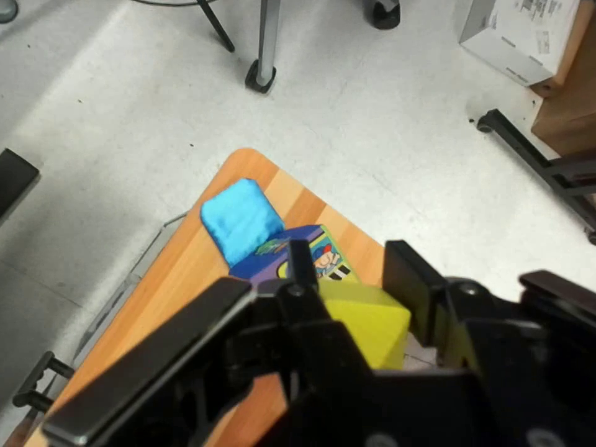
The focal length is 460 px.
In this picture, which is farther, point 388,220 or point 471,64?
point 471,64

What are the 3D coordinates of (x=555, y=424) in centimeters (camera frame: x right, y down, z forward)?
(4.2, 3.3, 7.7)

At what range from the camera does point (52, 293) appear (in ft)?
2.820

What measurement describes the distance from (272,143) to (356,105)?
0.789 ft

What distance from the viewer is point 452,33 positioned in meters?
1.237

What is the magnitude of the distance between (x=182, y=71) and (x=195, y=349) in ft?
3.200

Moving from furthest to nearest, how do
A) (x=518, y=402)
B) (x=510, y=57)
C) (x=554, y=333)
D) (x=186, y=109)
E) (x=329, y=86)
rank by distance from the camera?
(x=510, y=57) > (x=329, y=86) > (x=186, y=109) > (x=554, y=333) > (x=518, y=402)

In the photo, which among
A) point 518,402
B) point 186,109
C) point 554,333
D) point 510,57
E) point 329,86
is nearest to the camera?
point 518,402

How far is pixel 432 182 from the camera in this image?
1178mm

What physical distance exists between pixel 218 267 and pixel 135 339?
9.6 cm

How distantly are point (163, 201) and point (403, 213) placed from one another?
22.72 inches

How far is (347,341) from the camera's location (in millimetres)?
101

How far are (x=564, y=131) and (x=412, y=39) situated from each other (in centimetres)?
45.8

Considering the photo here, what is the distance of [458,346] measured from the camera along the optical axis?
0.104 m

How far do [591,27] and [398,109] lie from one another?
1.947 ft

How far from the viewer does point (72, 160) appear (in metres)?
0.887

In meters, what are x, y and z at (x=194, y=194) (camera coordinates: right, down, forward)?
(-0.223, -0.062, 0.974)

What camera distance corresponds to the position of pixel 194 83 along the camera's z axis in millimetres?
984

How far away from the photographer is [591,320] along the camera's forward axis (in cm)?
10.9

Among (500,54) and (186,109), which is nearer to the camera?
(186,109)

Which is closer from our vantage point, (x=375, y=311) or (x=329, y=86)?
(x=375, y=311)

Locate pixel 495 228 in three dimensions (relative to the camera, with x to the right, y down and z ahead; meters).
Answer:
(0.527, 0.013, 1.240)

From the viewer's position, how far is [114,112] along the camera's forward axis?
922 millimetres
